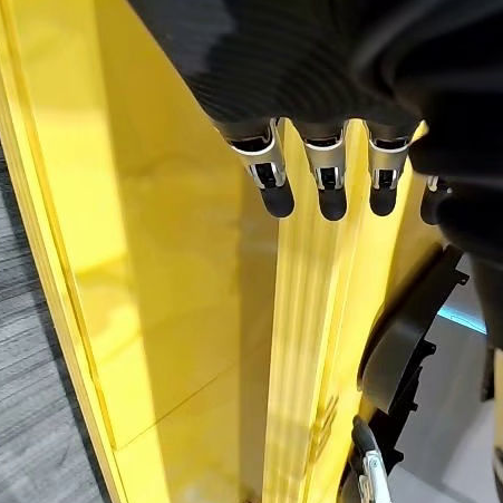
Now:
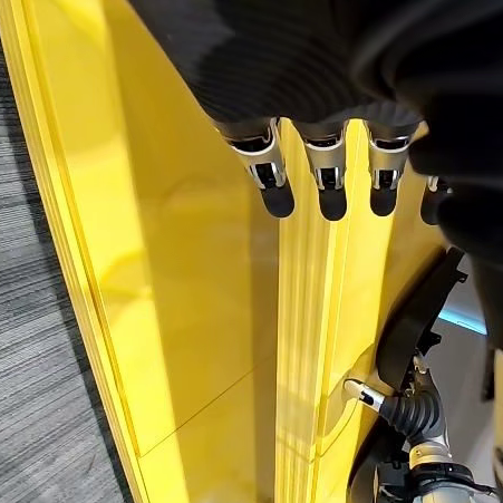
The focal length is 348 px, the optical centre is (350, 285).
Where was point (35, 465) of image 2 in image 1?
[3, 456]
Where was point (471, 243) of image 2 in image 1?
on the gripper
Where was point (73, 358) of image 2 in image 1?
[45, 343]
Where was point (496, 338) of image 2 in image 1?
on the gripper
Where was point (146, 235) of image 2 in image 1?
[126, 213]
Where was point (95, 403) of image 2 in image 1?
[69, 391]
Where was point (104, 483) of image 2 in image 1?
[78, 475]
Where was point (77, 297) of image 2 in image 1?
[47, 278]
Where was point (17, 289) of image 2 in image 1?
out of view
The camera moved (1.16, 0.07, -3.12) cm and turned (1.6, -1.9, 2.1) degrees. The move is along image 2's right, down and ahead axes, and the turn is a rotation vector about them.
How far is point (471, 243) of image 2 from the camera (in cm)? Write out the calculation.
Same point in image 1: it moves with the camera, so can't triangulate
Depth ≈ 6.0 cm
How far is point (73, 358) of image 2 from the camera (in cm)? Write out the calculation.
Same point in image 1: (45, 343)
Lens distortion: small
With the camera's turn undone = (45, 343) rotated by (-1.6, 1.9, -2.1) degrees = (66, 362)
Disparity in x = 66 − 73 = -7 px, too small to triangulate
Depth ≈ 60.2 cm
